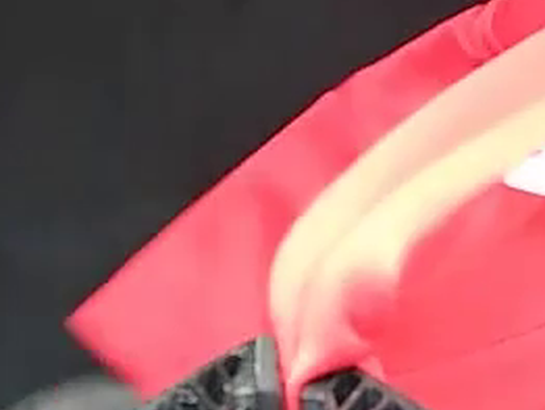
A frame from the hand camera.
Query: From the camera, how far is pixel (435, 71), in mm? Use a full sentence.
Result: The estimated depth of pixel (435, 71) from the camera is 327 millimetres.
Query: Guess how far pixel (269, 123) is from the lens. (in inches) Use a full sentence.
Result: Pixel (269, 123) lies at roughly 14.1 inches from the camera.
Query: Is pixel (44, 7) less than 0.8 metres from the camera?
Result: Yes
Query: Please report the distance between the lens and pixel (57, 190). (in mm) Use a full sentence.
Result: The camera sees pixel (57, 190) at a depth of 386 millimetres.
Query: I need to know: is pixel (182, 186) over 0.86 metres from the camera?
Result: No
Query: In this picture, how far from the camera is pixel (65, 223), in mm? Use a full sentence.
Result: From where the picture was taken, pixel (65, 223) is about 381 millimetres away.
